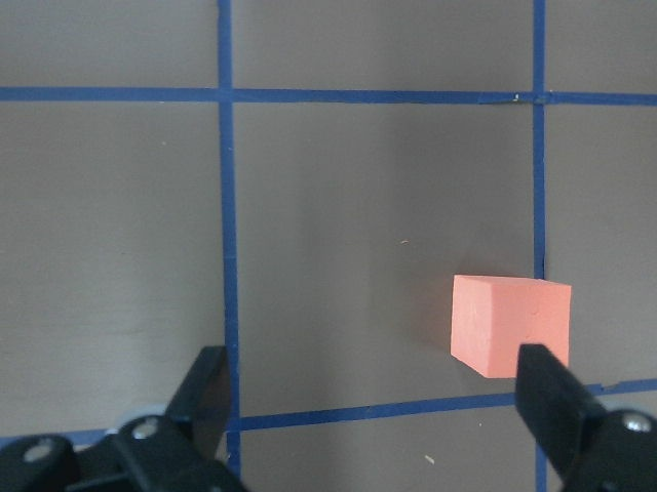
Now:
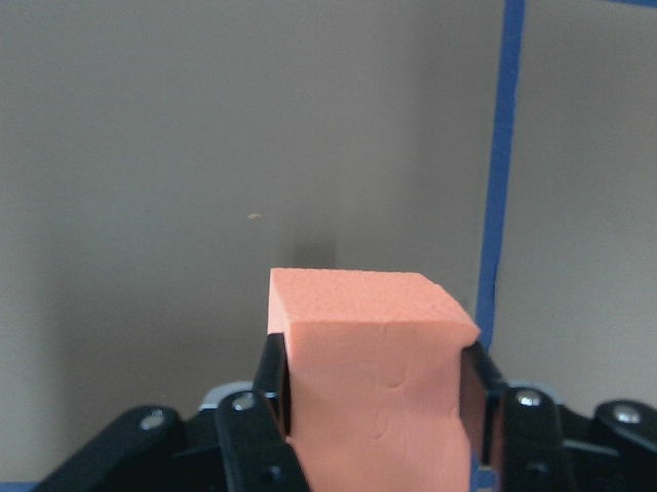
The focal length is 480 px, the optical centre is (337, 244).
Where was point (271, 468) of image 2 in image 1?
on the gripper
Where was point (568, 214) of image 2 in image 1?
[581, 224]
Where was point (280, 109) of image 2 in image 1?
[411, 181]
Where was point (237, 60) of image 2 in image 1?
[386, 157]
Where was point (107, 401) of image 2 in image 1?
[327, 360]
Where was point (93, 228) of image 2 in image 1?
[315, 258]
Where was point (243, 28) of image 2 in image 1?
[388, 139]
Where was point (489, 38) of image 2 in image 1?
[522, 129]
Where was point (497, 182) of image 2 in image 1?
[537, 210]
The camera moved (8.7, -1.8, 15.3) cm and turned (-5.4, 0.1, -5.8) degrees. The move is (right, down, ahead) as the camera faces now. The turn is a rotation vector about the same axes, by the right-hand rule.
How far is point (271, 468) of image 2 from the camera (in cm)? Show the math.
Same point in image 1: it moves with the camera, so can't triangulate
Estimated depth ≈ 8.1 cm
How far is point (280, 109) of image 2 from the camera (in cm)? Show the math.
Same point in image 1: (411, 181)
Lens distortion: small
With the camera's turn undone = (411, 181) rotated by (5.4, -0.1, 5.8) degrees = (420, 142)
Shift in x = 420 − 280 = 140 px
Pixels from centre = 420 − 337 = 83 px
Depth = (focal length × move right − pixels from centre × move ahead) / shift = (480 × 8.7 − 83 × 15.3) / 140 = (4176 − 1269.9) / 140 = 2906.1 / 140 = 20.8 cm
